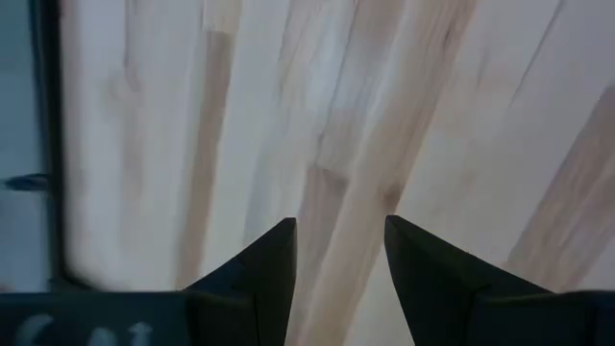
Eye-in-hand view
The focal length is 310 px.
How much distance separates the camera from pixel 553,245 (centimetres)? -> 21.7 centimetres
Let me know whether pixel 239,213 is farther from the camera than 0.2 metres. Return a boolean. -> True
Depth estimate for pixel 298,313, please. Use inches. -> 12.5 inches
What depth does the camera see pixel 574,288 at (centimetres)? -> 21.9 centimetres
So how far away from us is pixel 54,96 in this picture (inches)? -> 14.3 inches
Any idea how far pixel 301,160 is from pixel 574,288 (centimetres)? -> 22.3 centimetres
